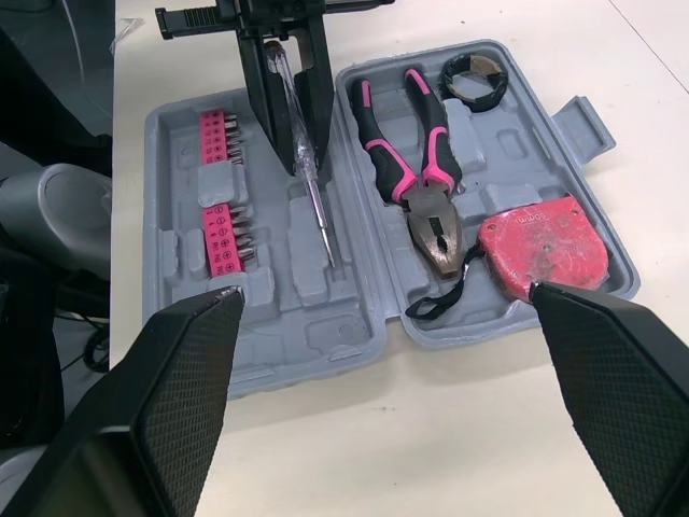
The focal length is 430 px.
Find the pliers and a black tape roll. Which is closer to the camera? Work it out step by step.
Pliers: at (432, 214), depth ≈ 23.2 cm
Black tape roll: at (479, 65), depth ≈ 28.8 cm
Compare the depths: 23.2 < 28.8
Answer: pliers
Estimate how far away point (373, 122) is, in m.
0.267
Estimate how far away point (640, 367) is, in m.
0.063
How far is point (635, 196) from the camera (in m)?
0.246
